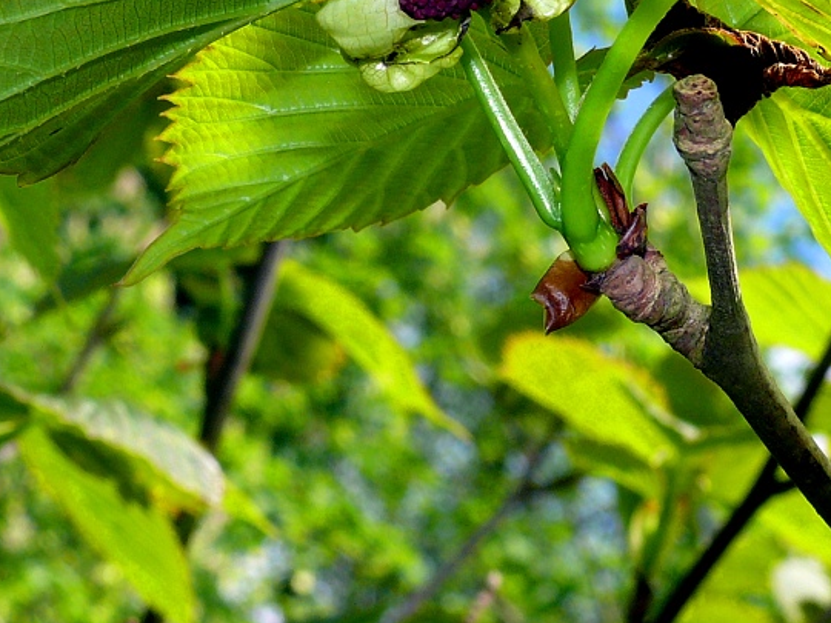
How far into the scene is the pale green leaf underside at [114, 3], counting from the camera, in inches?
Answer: 8.6in.
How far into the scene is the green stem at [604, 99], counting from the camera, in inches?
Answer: 8.1in.
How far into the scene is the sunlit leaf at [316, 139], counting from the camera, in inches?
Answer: 10.1in.
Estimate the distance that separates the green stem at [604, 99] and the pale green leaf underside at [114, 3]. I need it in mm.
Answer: 61mm.
